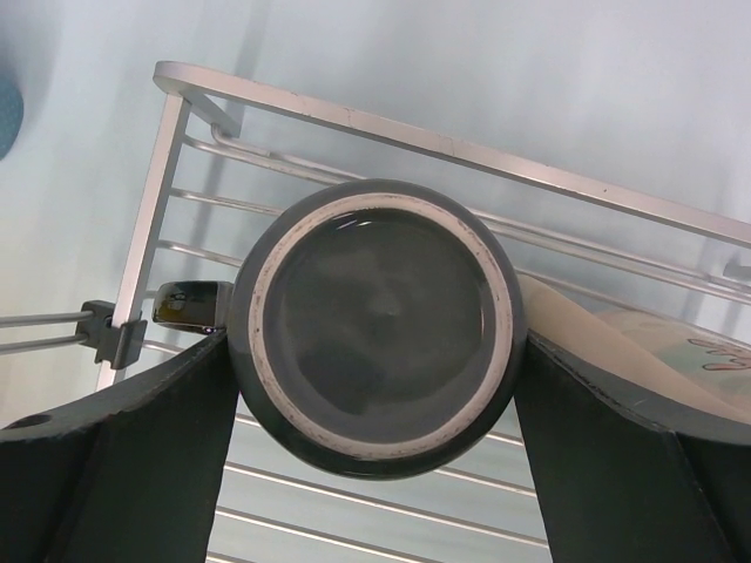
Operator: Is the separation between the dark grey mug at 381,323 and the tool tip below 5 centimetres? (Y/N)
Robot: Y
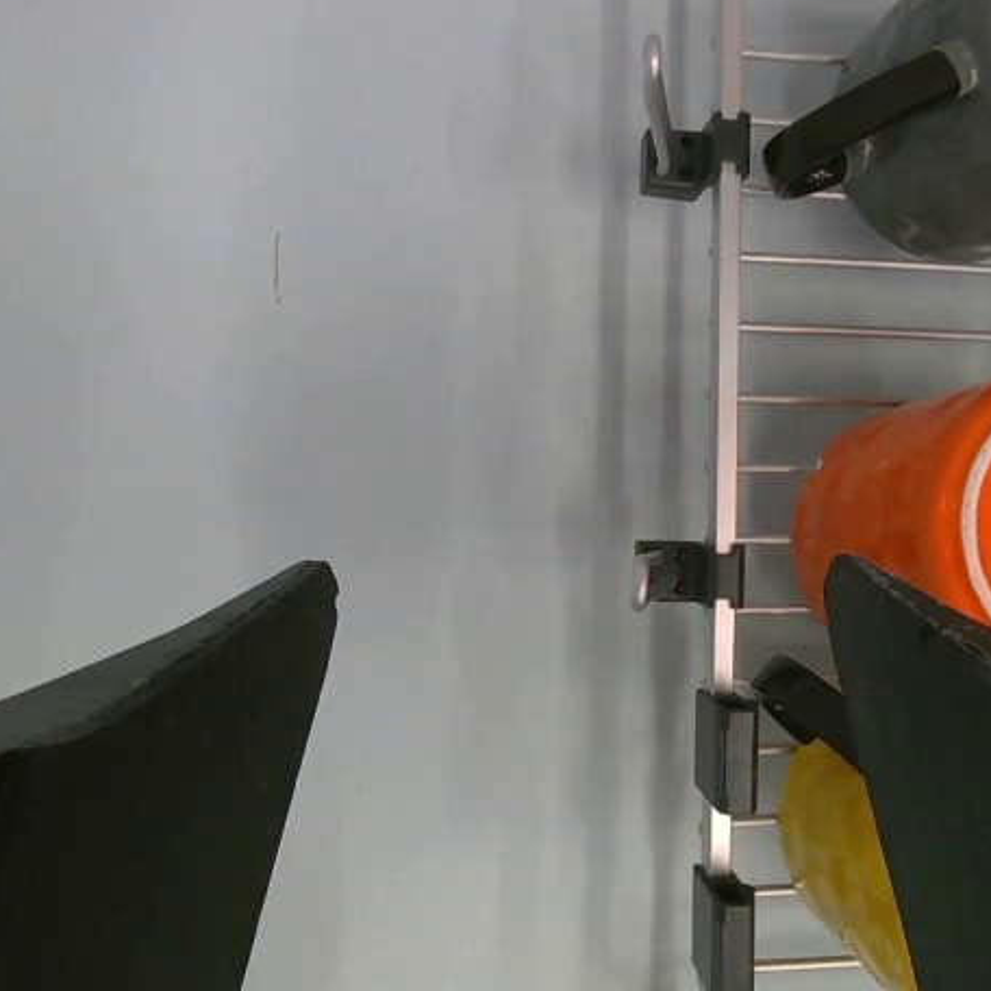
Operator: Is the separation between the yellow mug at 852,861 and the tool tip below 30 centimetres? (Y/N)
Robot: Y
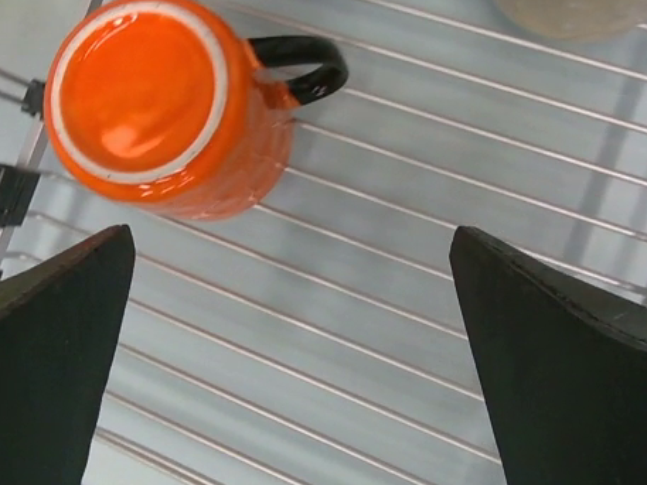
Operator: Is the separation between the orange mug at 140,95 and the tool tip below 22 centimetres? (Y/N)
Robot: Y
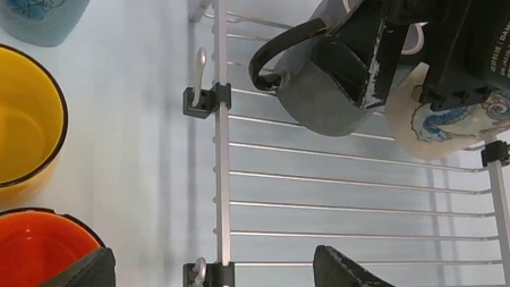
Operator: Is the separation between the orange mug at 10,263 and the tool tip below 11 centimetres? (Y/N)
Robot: N
